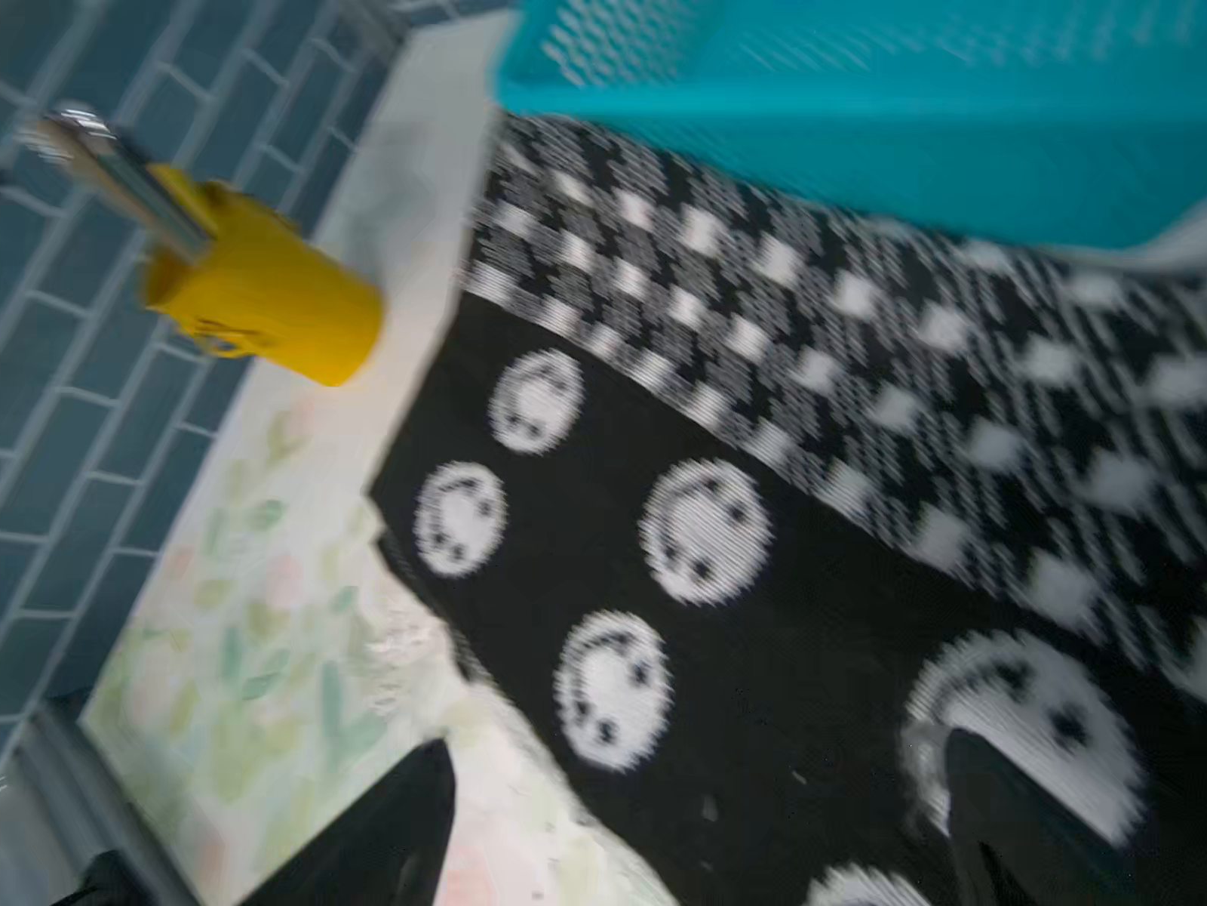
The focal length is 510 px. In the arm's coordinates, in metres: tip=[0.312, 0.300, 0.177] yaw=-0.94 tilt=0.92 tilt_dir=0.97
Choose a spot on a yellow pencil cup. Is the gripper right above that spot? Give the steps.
Yellow pencil cup: pixel (266, 300)
Going straight down, the gripper lands at: (812, 717)
Offset right in the picture ≈ -0.351 m
Offset up in the picture ≈ 0.247 m
Picture right, in the arm's axes = (cos(yaw), sin(yaw)) = (cos(-0.94), sin(-0.94)) = (0.590, -0.808)
Picture up, in the arm's axes = (-sin(yaw), cos(yaw)) = (0.808, 0.590)
Move = offset right × picture right + offset up × picture up = -0.351 × (0.590, -0.808) + 0.247 × (0.808, 0.590) = (-0.008, 0.429) m
Goal = tip + move = (0.312, 0.300) + (-0.008, 0.429) = (0.304, 0.729) m
Distance to move = √((-0.008)² + 0.429²) = 0.429 m
Lined up (within 0.02 m)? 0.429 ≥ 0.02, so no
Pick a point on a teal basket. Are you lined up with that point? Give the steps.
Teal basket: pixel (1021, 121)
Going straight down, the gripper lands at: (812, 717)
Offset right in the picture ≈ 0.094 m
Offset up in the picture ≈ 0.161 m
Picture right, in the arm's axes = (cos(yaw), sin(yaw)) = (cos(-0.94), sin(-0.94)) = (0.590, -0.808)
Picture up, in the arm's axes = (-sin(yaw), cos(yaw)) = (0.808, 0.590)
Move = offset right × picture right + offset up × picture up = 0.094 × (0.590, -0.808) + 0.161 × (0.808, 0.590) = (0.186, 0.019) m
Goal = tip + move = (0.312, 0.300) + (0.186, 0.019) = (0.498, 0.319) m
Distance to move = √(0.186² + 0.019²) = 0.187 m
Lined up (within 0.02 m)? 0.187 ≥ 0.02, so no
